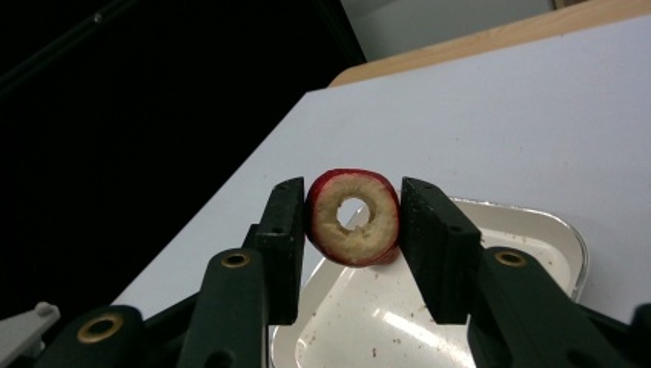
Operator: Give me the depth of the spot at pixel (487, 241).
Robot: 199 millimeters
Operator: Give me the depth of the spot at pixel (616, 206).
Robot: 174 millimeters
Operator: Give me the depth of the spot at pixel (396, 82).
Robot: 434 millimeters
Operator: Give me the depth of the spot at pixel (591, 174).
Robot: 194 millimeters
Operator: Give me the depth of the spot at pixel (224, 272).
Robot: 64 millimeters
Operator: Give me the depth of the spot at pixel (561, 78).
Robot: 262 millimeters
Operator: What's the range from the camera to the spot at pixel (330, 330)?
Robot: 220 millimeters
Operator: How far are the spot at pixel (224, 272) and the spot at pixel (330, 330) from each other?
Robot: 177 millimeters
